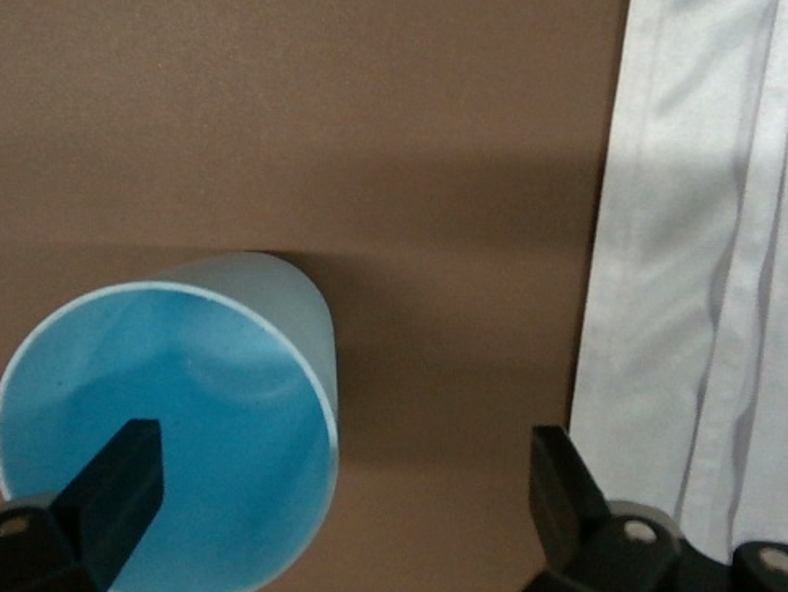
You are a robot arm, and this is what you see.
If I want the fingers aimed exactly at the cloth at (740, 226), how do I shift them without going forward?
Answer: right by 12.6 centimeters; up by 5.5 centimeters
What's the fingertip-to-target distance if the target is the blue cup at (173, 422)?
Answer: 6.6 centimeters
Along the approach direction, how far must the gripper still advance to reach the cloth at (740, 226)?
Answer: 4.7 centimeters
